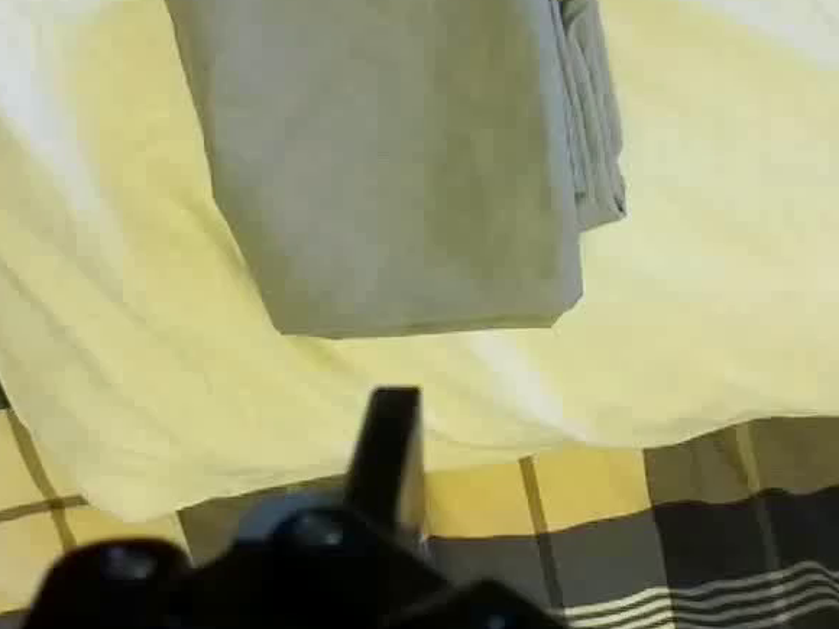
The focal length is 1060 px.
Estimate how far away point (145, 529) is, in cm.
70.2
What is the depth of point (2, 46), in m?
0.53
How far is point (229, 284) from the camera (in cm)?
58.1
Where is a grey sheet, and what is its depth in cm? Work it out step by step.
Position in the image: (381, 5)
Opposite edges: (207, 149), (608, 71)
Apparent size = √((608 − 207)² + (149 − 71)²) = 409 px
True size ≈ 20.0 cm
Depth = focal length × true size ÷ apparent size = 1060 × 20.0 ÷ 409 = 51.8 cm
